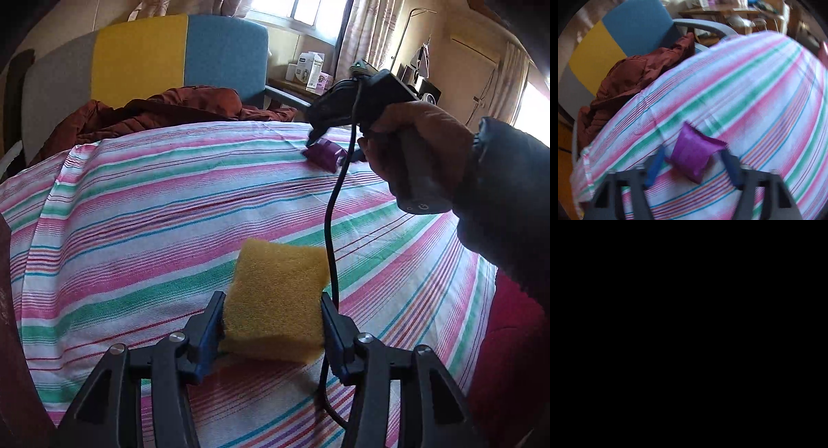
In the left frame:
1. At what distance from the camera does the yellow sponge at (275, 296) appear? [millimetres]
Estimated at 104 millimetres.
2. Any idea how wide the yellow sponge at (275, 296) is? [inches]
It's about 1.9 inches across.
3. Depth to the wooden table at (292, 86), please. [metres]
About 0.860 metres.
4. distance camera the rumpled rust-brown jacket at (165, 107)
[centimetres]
Around 33.7 centimetres.
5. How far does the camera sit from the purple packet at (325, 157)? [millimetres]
274 millimetres from the camera.
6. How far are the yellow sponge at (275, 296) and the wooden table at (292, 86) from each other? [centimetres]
111.0 centimetres or so.
